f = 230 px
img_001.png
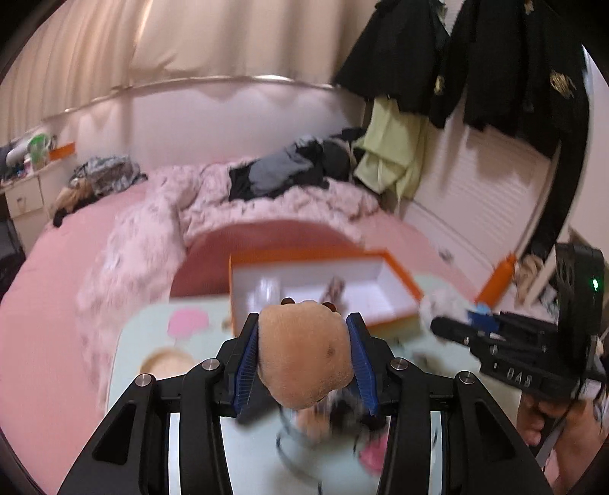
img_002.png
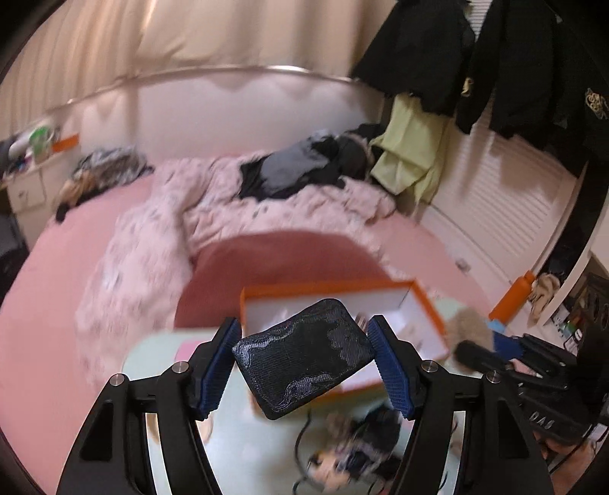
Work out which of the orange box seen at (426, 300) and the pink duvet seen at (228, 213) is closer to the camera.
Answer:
orange box
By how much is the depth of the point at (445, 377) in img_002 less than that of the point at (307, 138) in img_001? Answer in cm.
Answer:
102.5
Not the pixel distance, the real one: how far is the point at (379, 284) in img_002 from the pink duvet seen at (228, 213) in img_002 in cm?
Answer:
58.0
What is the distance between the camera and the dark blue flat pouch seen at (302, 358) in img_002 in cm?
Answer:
9.2
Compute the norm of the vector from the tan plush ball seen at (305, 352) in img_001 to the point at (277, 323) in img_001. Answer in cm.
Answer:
1.9
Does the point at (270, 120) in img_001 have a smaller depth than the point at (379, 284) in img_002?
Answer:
No
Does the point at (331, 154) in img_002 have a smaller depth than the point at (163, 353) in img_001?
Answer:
No
